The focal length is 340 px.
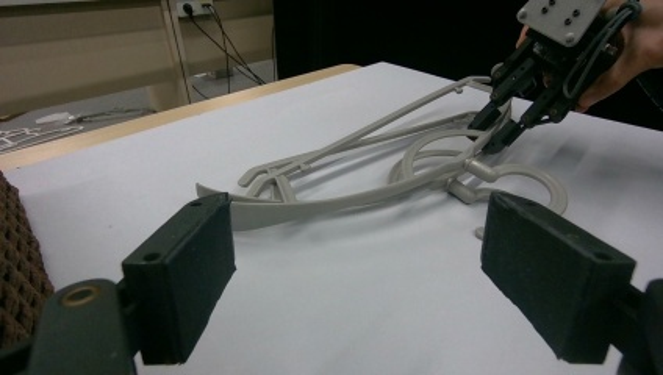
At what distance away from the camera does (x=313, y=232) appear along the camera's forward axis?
277 mm

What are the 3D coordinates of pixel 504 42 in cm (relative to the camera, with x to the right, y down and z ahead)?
(48.7, -40.8, 95.0)

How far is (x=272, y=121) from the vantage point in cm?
44.9

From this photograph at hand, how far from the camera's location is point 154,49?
58.15 inches

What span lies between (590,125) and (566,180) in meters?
0.17

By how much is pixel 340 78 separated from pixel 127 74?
1.27 meters

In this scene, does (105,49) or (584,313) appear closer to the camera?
(584,313)

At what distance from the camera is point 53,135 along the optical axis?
71.30 inches

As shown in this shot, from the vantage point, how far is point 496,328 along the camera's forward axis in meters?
0.21

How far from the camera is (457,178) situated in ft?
1.10

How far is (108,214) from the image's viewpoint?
28.9 centimetres

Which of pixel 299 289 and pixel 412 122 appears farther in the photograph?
pixel 412 122

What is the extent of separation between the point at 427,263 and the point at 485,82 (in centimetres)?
25.5

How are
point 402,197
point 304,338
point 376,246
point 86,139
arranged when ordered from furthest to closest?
point 86,139, point 402,197, point 376,246, point 304,338

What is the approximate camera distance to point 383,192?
289mm

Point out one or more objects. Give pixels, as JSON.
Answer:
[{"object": "hangers", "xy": [352, 200]}]

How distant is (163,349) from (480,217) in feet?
0.92

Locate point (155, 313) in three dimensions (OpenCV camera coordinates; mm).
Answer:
(-35, 25, 67)
